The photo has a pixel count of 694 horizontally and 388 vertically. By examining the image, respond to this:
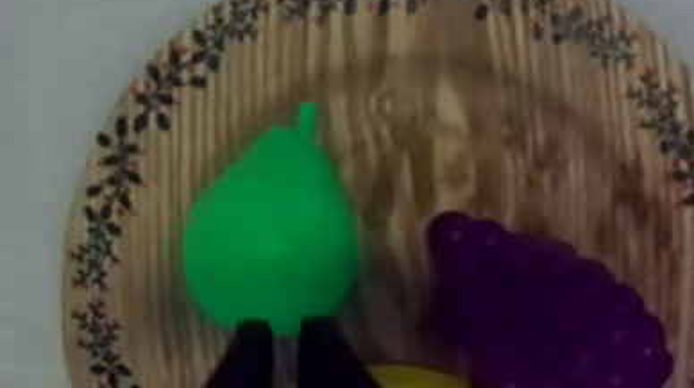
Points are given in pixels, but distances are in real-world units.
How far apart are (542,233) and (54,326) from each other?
24.4cm

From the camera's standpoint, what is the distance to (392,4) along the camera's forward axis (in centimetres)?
29.3

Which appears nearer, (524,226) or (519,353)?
(519,353)

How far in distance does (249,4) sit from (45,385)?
0.22 m

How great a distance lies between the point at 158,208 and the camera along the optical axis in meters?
0.31

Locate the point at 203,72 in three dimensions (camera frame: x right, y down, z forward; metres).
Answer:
(-0.063, -0.054, 0.301)

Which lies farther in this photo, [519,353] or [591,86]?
[591,86]

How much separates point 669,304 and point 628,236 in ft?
0.12

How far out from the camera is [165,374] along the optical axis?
0.31 metres

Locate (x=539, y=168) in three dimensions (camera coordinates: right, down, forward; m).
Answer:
(0.085, -0.011, 0.298)

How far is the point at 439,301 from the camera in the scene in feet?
0.99

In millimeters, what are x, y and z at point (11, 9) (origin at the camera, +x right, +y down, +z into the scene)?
(-180, -102, 335)

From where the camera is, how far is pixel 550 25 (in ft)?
0.94

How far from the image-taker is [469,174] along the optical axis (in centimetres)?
30.0

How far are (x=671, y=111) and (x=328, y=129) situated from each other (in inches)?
6.11

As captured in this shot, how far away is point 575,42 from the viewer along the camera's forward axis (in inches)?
11.27

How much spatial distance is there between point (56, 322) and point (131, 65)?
137 mm

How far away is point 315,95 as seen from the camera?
0.30 meters

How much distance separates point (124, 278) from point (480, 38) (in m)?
0.19

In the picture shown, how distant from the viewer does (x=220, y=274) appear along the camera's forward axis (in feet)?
0.84
